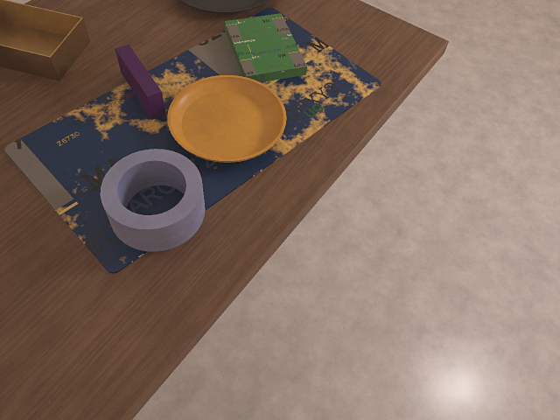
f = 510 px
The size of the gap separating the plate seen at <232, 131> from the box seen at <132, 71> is 0.8cm.
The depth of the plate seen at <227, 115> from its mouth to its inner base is 1.4cm.
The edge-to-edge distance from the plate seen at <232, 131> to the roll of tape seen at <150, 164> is 2.7cm.
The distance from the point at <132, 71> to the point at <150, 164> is 16.2cm.
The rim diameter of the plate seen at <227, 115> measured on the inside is 15.0cm.
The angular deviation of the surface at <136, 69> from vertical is 89°.
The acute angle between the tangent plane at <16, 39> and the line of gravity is 90°.
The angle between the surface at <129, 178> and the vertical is 0°.
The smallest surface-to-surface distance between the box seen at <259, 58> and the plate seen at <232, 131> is 0.5cm.
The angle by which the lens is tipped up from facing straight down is 34°.
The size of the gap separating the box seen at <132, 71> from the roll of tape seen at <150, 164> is 9.4cm.
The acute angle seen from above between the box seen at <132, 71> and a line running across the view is 58°.
